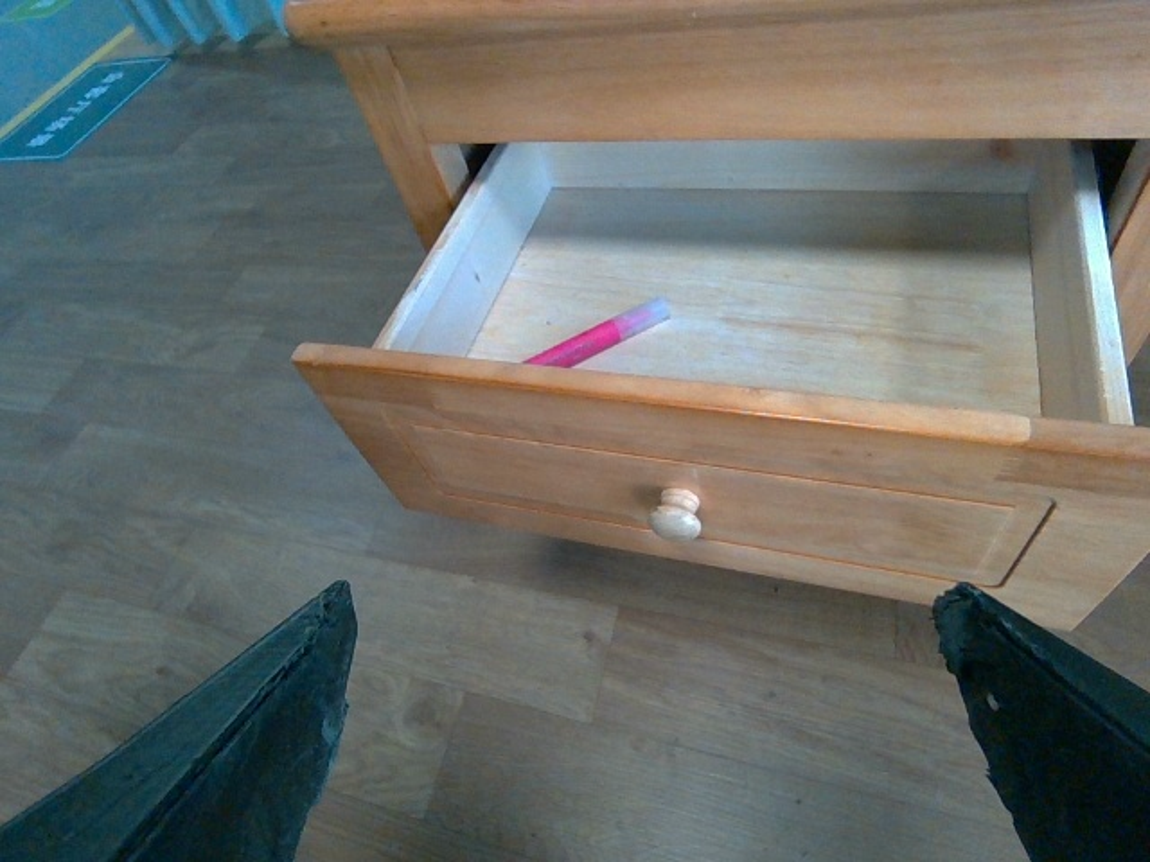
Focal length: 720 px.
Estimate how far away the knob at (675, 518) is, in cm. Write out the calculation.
Physical size ≈ 2.3 cm
Edge pixels: (675, 489), (675, 539)
Size in the image = 539 − 489 = 50 px
Distance = focal length × physical size ÷ size in the image = 720 × 2.3 ÷ 50 = 33.1 cm
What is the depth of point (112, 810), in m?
0.060
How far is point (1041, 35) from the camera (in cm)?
28.9
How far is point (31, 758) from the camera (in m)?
0.706
